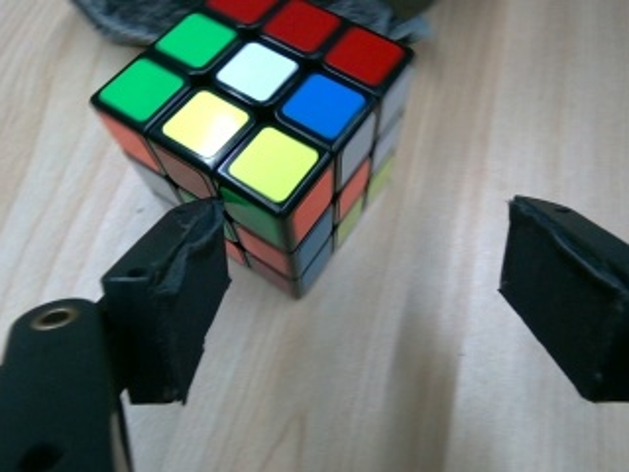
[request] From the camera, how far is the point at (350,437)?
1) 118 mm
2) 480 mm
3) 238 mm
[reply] 1) 118 mm
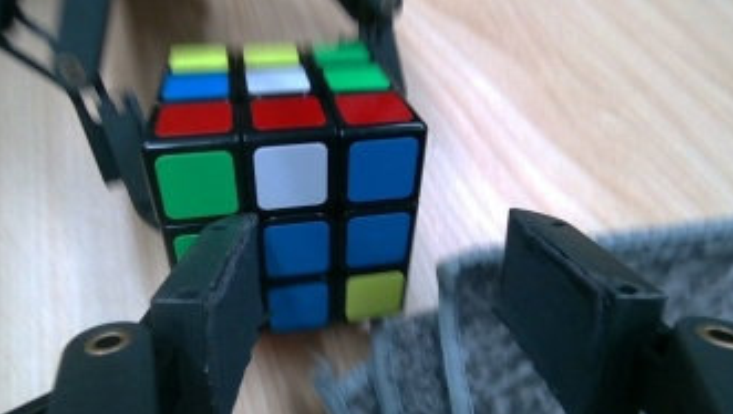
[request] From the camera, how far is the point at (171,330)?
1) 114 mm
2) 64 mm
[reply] 2) 64 mm
